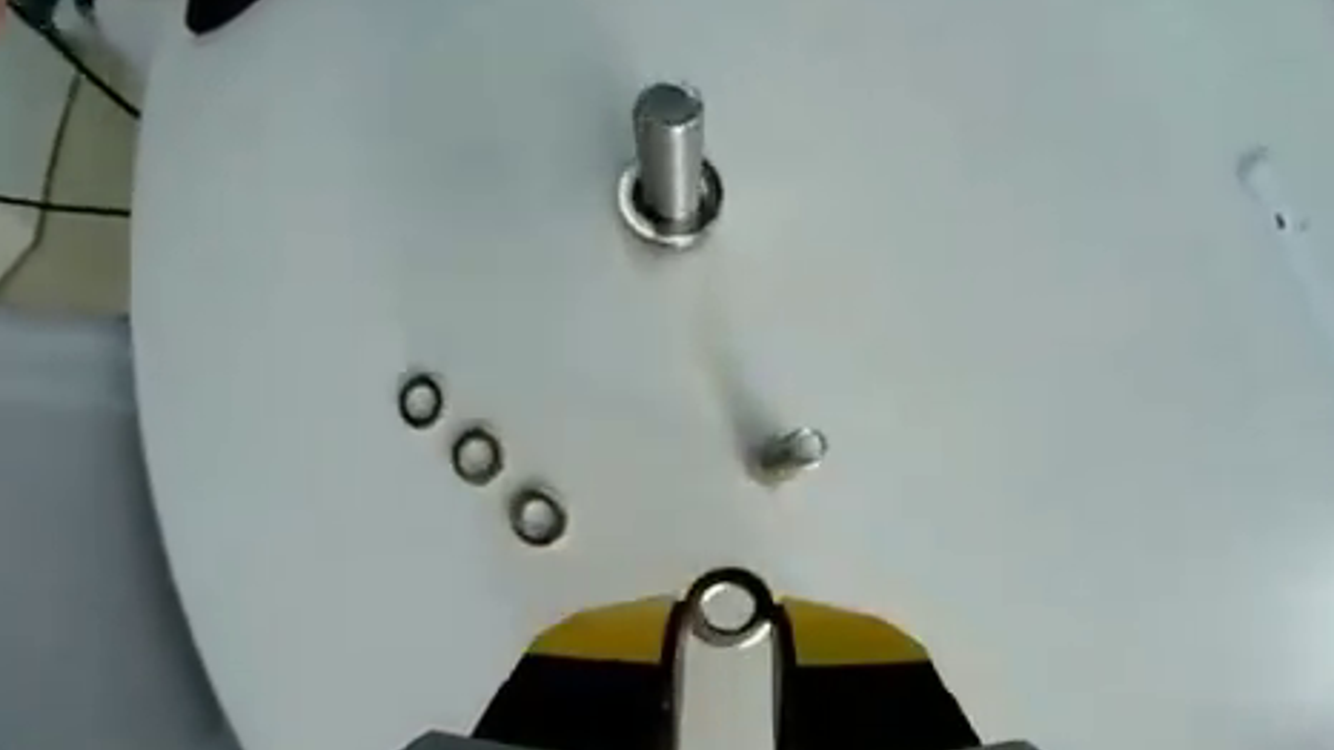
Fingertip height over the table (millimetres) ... 64
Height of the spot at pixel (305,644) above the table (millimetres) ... 0
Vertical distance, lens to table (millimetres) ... 201
